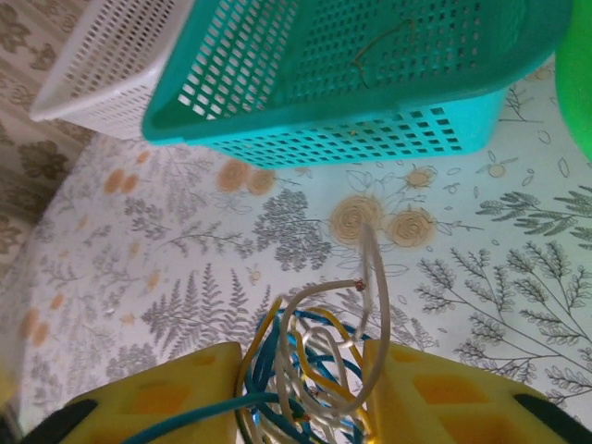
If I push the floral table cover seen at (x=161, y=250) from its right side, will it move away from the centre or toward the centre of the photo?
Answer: away from the centre
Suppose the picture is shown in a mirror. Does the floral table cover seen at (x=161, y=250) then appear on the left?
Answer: no
